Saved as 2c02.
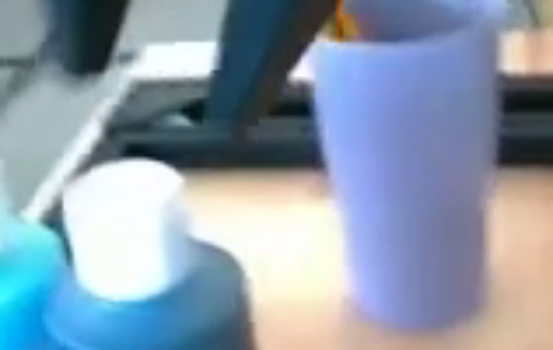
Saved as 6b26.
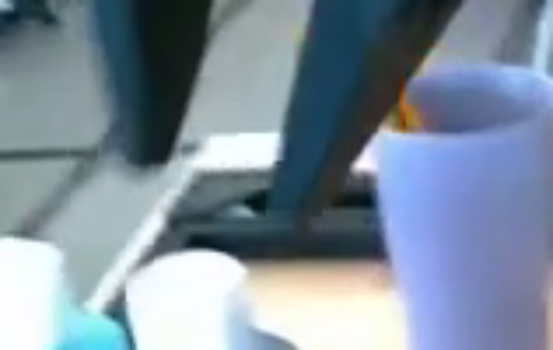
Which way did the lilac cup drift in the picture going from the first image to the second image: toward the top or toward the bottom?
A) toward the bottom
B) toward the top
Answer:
A
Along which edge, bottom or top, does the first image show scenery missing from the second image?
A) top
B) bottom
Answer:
B
